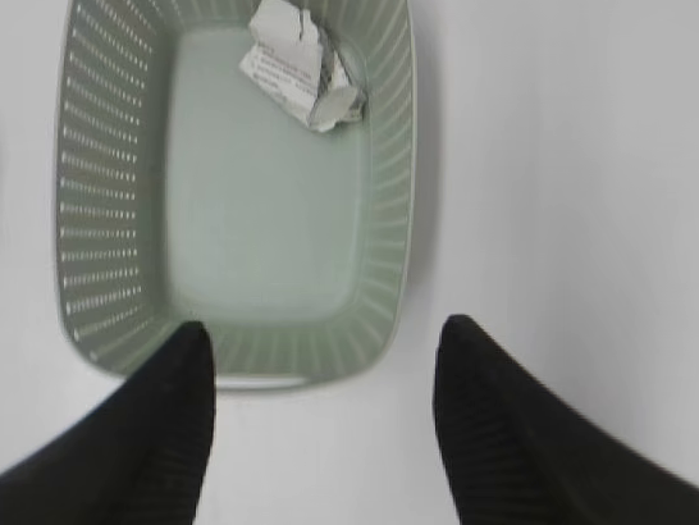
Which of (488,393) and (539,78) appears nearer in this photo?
(488,393)

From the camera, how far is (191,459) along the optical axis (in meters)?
0.104

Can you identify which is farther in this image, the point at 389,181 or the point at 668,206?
the point at 668,206

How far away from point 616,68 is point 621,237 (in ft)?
0.321

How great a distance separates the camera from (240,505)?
1.199 ft

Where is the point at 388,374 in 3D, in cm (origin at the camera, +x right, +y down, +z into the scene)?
(2.2, 6.5, 36.7)

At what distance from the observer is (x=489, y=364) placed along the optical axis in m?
0.100

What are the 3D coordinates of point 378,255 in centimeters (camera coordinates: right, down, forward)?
(1.5, -0.4, 33.8)

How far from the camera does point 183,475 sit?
0.100 meters

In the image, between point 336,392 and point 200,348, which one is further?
point 336,392

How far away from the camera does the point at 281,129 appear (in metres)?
0.358

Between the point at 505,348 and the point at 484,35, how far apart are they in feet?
0.597

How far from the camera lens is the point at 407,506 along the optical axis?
1.214 feet

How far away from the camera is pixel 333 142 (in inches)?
14.15

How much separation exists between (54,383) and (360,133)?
225 mm

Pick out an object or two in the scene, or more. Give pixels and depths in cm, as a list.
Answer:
- waste paper (302,62): 33.5 cm

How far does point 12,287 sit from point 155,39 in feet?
0.529

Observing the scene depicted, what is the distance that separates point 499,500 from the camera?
0.088 meters
